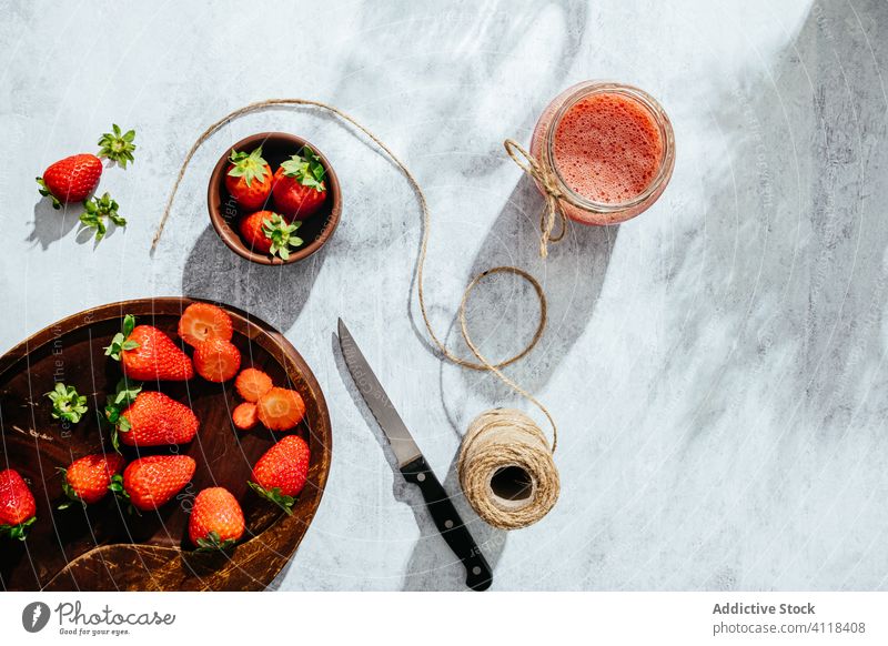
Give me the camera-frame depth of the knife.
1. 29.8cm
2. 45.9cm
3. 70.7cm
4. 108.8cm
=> 3. 70.7cm
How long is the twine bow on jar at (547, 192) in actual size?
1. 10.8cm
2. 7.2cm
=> 2. 7.2cm
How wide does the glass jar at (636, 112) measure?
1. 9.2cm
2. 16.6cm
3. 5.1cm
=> 1. 9.2cm
